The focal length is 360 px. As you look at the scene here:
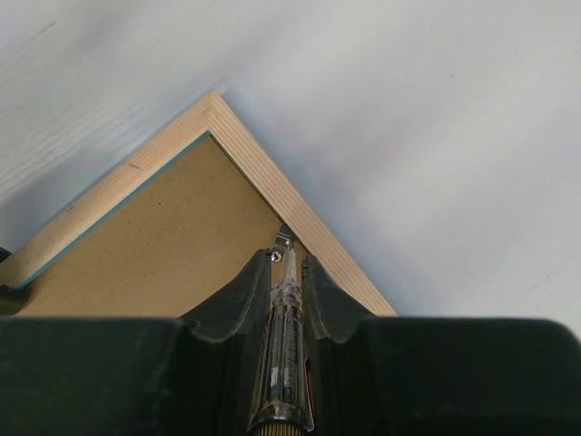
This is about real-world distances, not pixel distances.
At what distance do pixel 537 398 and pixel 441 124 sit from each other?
0.20 metres

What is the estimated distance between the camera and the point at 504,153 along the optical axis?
20.8 cm

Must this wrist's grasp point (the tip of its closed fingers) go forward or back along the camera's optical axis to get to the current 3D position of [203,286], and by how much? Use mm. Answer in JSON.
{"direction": "forward", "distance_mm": 43}

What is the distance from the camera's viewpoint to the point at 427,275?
0.21 m

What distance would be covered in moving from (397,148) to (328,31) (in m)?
0.08

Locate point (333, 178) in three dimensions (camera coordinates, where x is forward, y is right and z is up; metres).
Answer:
(0.202, 0.024, 0.022)

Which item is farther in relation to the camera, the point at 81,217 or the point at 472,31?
the point at 472,31

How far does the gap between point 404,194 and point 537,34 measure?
0.399ft

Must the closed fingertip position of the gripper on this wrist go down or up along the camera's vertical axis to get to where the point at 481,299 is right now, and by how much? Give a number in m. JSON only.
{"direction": "down", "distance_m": 0.031}

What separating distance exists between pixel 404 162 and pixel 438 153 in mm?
21

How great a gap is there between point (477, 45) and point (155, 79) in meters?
0.18

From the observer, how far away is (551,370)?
1.20 inches

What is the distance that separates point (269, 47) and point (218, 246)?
0.370ft

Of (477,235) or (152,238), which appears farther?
(477,235)

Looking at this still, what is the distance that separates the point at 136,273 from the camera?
19.0cm

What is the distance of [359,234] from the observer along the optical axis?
205mm

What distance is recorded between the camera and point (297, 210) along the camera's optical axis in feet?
0.61

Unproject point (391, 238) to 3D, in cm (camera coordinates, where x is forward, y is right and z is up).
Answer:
(20.6, 5.8, -1.2)

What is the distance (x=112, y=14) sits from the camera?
7.44 inches

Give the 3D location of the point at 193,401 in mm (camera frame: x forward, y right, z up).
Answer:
(46, -13, -24)

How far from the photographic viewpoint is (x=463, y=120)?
205 millimetres

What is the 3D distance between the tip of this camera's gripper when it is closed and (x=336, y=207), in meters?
0.07

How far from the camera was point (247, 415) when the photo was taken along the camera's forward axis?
7.4 centimetres

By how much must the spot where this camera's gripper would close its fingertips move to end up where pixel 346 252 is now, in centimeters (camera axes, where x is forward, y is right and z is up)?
(3.9, 3.2, 0.0)
